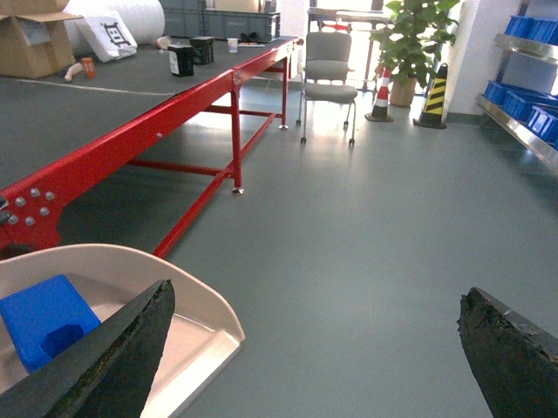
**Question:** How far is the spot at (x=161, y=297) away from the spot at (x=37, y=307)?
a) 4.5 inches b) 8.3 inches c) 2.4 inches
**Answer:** b) 8.3 inches

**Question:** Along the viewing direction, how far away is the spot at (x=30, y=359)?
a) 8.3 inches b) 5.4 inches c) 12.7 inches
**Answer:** a) 8.3 inches

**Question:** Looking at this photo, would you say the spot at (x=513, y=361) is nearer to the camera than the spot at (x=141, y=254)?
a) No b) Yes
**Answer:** b) Yes

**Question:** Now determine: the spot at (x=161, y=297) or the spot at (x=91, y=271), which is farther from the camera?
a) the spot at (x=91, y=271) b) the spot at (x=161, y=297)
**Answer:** a) the spot at (x=91, y=271)

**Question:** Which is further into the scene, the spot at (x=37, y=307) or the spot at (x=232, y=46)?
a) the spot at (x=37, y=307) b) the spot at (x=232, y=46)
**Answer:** b) the spot at (x=232, y=46)

